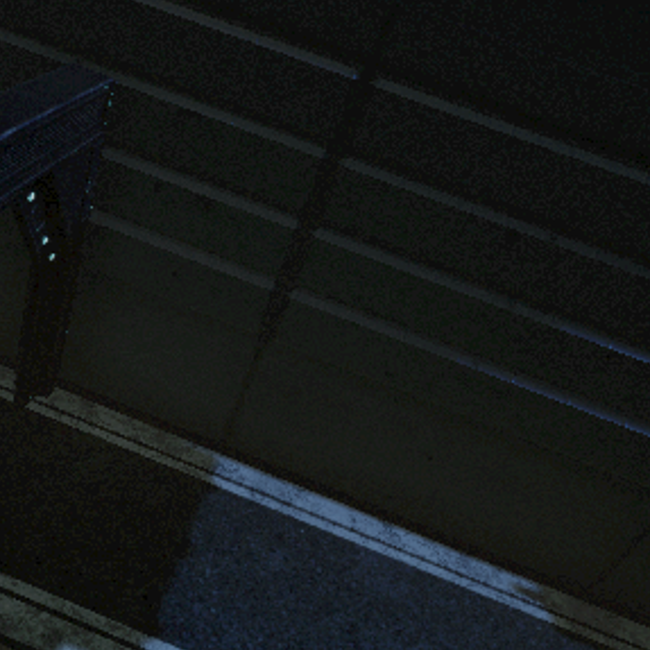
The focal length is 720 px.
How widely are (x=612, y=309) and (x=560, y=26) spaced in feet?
10.7

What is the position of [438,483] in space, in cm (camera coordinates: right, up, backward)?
(160, -239, -1114)

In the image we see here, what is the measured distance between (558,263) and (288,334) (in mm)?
3397

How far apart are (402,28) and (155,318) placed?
4962 mm

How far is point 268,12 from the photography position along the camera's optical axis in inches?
330

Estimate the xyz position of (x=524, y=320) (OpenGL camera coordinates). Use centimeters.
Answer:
(236, 2, -953)

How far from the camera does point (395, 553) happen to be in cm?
1088

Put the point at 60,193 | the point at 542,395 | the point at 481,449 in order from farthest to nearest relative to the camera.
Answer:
the point at 481,449 > the point at 542,395 > the point at 60,193

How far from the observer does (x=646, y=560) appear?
11299 millimetres

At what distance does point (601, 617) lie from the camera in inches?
452

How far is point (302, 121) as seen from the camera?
28.4 feet

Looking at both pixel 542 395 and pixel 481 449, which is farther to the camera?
pixel 481 449

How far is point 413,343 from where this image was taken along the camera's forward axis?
389 inches

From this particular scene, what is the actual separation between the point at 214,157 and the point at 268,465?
4.97 metres

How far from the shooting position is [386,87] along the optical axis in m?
8.44

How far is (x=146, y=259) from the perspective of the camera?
972cm

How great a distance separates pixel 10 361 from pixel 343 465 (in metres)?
5.58

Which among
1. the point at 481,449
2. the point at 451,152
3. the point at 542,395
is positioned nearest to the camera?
the point at 451,152

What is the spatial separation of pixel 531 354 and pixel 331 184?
3.32 m

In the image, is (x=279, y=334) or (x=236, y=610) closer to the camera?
(x=236, y=610)

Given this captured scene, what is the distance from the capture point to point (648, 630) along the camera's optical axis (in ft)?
38.2

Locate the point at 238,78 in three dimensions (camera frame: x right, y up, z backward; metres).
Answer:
(-1.05, 2.84, -8.51)
